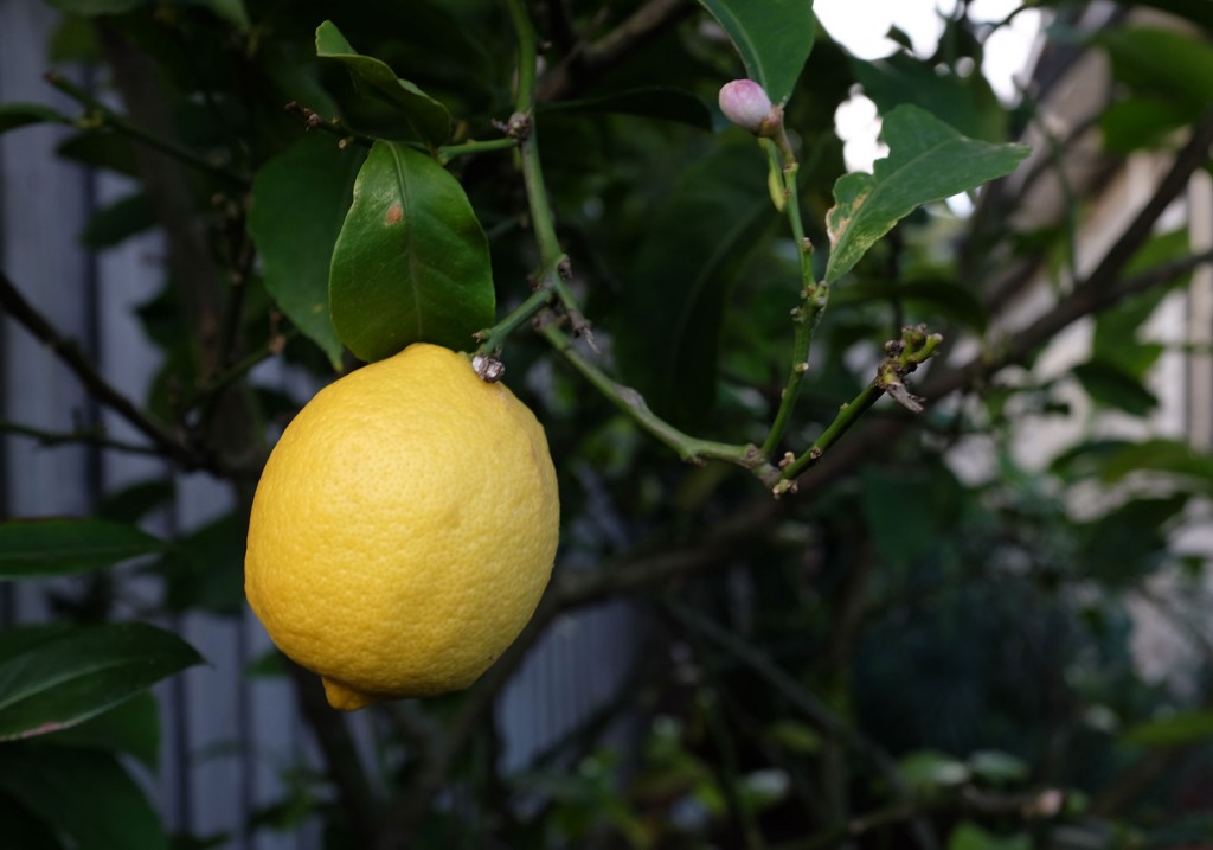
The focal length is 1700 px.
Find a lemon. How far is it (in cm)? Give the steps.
Position in the image: (402, 530)
Edges: (333, 704), (467, 362)
Size in pixels = sqrt((467 - 333)**2 + (704 - 362)**2) = 367 px
Actual size ~ 7.9 cm
Distance from the camera = focal length * actual size / size in pixels = 1700 * 7.9 / 367 = 36.6 cm
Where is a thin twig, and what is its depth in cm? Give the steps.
Position in the image: (143, 132)
Edges: (46, 81), (248, 185)
Size in pixels = sqrt((248 - 46)**2 + (185 - 81)**2) = 227 px
Actual size ~ 6.6 cm
Distance from the camera = focal length * actual size / size in pixels = 1700 * 6.6 / 227 = 49.4 cm
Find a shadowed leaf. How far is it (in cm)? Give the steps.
Position in the image: (302, 230)
Edges: (305, 138), (334, 368)
Size in pixels = sqrt((334 - 305)**2 + (368 - 138)**2) = 232 px
Actual size ~ 6.1 cm
Distance from the camera = focal length * actual size / size in pixels = 1700 * 6.1 / 232 = 44.7 cm
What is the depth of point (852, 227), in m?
0.376
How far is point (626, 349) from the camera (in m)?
0.528
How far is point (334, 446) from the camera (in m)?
0.367
